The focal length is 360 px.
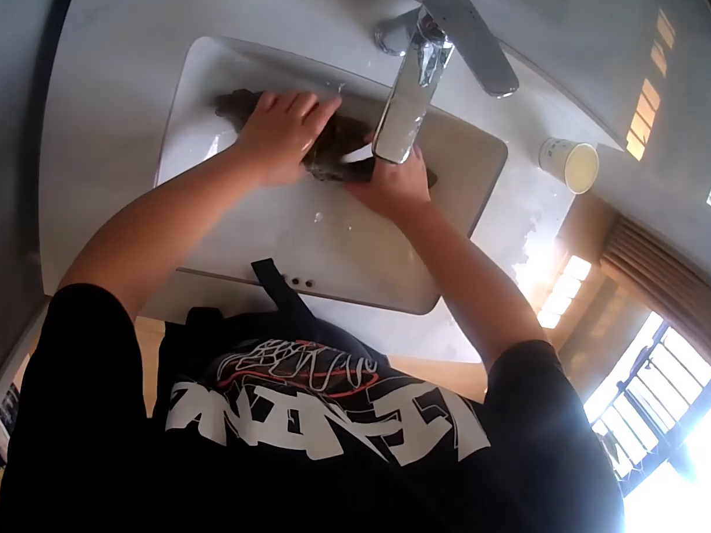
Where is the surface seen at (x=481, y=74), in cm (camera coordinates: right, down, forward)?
(9.4, -14.3, 22.6)

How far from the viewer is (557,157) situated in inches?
16.42

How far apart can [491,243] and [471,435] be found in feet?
1.184

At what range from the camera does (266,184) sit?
0.409 meters

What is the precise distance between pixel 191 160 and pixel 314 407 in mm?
363

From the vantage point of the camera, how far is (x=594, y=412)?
180.6cm

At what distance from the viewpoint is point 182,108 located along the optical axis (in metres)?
0.362

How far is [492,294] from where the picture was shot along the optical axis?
382mm

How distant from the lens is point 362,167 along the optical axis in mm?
439

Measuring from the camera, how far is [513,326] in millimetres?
364

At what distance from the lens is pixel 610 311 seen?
1.933 metres

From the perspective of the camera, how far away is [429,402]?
0.268m

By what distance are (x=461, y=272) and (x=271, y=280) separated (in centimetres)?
23.9

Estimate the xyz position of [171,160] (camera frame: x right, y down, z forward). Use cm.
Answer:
(-22.8, -13.5, 39.3)

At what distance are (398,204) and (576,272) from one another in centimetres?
177.6

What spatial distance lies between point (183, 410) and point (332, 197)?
1.443 ft

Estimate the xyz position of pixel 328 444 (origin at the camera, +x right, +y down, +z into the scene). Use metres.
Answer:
(-0.016, 0.113, 0.207)
